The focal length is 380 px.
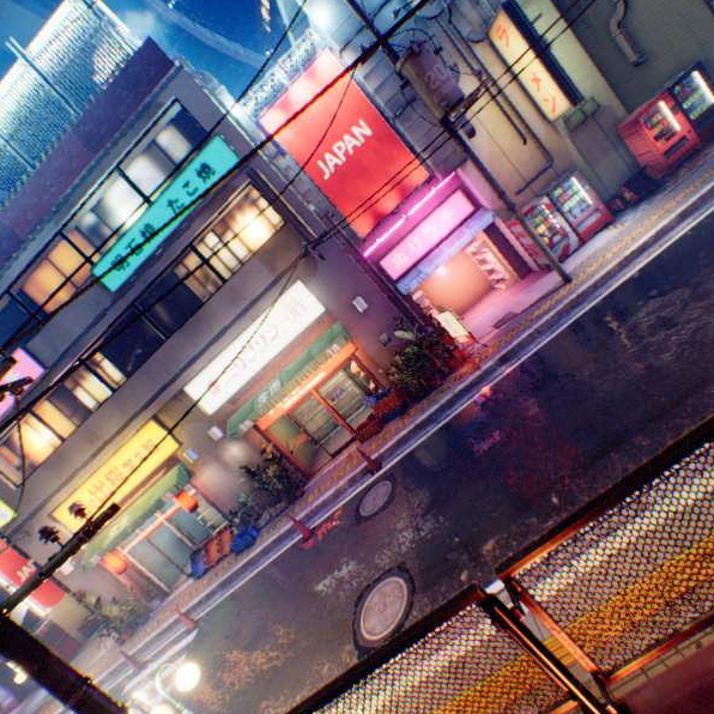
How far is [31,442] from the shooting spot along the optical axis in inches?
555

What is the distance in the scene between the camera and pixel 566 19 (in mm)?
13743

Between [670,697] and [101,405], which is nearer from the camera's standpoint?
[670,697]

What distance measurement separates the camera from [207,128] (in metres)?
11.0

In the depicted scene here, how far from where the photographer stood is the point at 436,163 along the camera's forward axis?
40.3 feet

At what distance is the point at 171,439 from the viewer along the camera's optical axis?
43.9 feet

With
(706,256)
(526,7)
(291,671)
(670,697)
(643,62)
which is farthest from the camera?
(643,62)

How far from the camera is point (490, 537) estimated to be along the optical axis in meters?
6.08

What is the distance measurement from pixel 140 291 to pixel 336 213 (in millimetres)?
6997

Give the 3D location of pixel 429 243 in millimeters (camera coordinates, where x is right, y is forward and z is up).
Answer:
(2604, 13715, 4067)

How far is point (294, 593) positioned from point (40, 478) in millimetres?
10988

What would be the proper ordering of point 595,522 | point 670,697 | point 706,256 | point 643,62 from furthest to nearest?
point 643,62
point 706,256
point 595,522
point 670,697

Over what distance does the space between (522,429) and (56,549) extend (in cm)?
1698

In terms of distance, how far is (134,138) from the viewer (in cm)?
1109

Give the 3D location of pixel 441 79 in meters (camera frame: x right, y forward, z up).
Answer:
(1.96, 8.80, 6.43)

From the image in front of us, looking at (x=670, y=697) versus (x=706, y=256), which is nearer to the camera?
(x=670, y=697)

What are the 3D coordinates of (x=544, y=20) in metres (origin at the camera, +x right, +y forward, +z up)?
(5.80, 11.72, 10.39)

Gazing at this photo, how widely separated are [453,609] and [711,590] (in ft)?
9.24

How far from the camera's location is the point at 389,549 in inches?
302

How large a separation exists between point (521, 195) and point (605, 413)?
926 centimetres

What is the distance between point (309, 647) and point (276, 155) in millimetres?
13079

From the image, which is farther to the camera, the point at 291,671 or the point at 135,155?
the point at 135,155

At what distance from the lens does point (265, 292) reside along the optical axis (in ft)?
39.5
